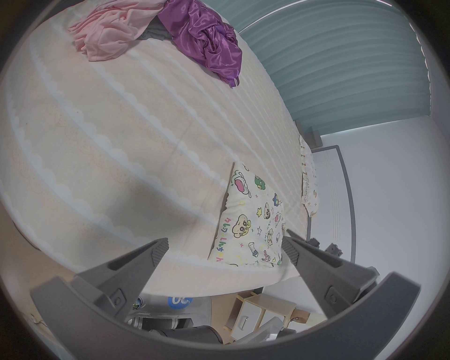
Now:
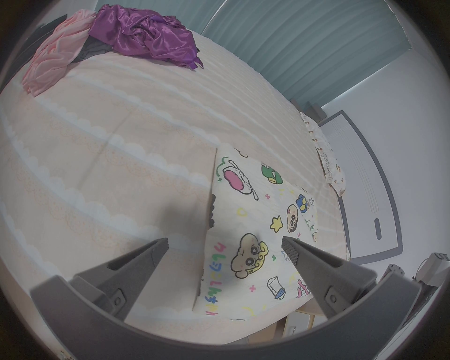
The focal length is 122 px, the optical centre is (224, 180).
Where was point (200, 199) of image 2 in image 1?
[222, 195]
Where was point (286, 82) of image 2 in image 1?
[298, 104]
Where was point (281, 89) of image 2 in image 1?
[291, 108]
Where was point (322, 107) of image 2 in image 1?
[321, 136]
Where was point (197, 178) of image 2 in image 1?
[223, 183]
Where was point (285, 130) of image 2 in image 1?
[281, 154]
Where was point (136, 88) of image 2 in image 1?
[193, 100]
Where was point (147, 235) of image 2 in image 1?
[196, 211]
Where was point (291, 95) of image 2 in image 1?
[298, 116]
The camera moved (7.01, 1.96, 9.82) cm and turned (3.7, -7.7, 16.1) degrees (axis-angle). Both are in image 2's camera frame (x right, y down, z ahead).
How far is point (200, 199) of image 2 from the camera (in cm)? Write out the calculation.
Same point in image 1: (222, 195)
Lens distortion: small
Corrected for the turn = (222, 195) rotated by (-3.7, 7.7, -16.1) degrees = (244, 201)
Parallax in x = 244 - 200 = 44 px
Pixels from centre = 244 - 224 = 20 px
Depth = (focal length × move right - pixels from centre × move ahead) / parallax = (122 × 7.01 - 20 × 9.82) / 44 = (855.22 - 196.4) / 44 = 658.82 / 44 = 15.0 cm
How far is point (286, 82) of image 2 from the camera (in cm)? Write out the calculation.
Same point in image 1: (298, 104)
Lens distortion: too large to triangulate
Depth by eye ≈ 108.3 cm
